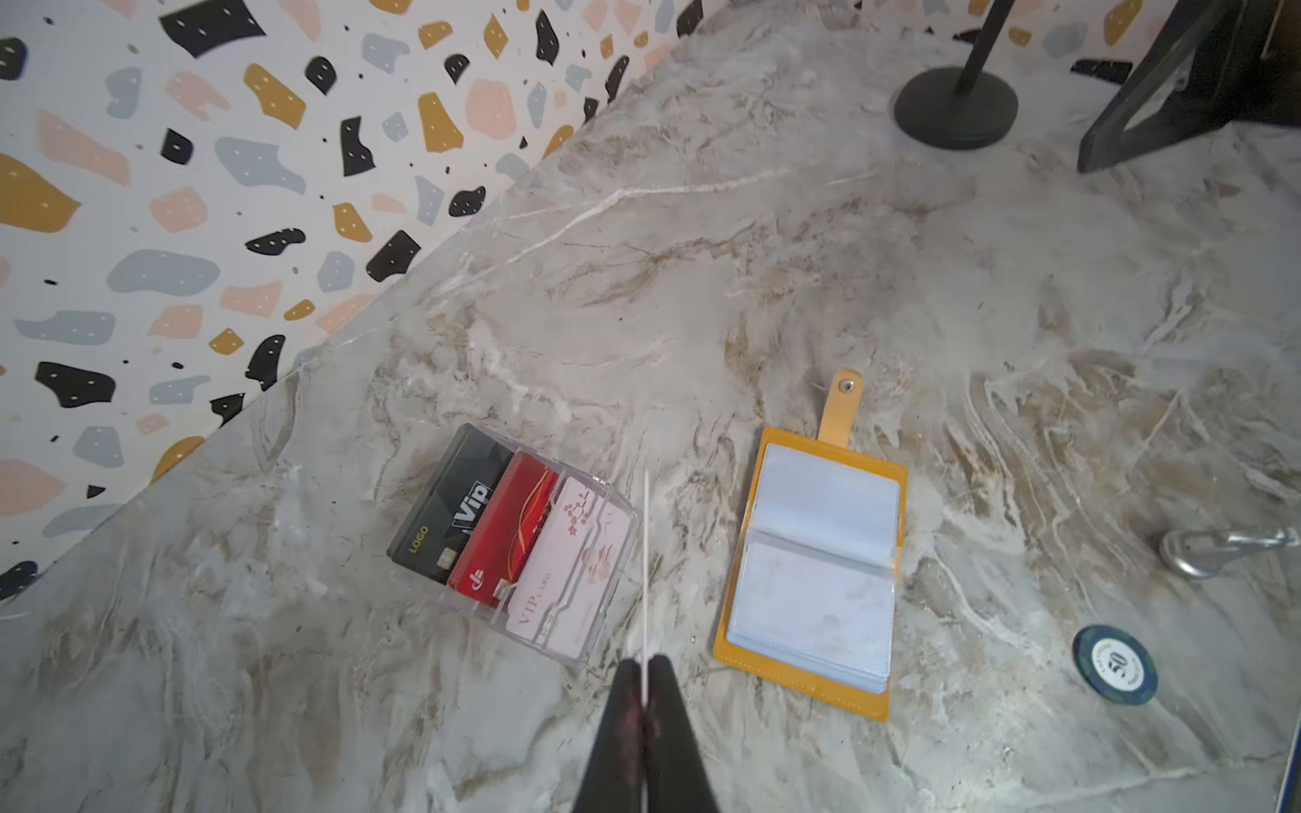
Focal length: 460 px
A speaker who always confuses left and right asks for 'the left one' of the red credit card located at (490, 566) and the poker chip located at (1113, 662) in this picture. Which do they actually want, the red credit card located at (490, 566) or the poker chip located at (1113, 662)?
The poker chip.

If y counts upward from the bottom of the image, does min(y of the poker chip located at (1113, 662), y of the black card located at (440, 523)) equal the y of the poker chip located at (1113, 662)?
Yes.

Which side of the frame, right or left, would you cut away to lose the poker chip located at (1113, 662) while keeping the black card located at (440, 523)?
Right.

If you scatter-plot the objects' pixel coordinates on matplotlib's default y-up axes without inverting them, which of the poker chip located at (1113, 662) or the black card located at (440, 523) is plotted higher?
The poker chip.

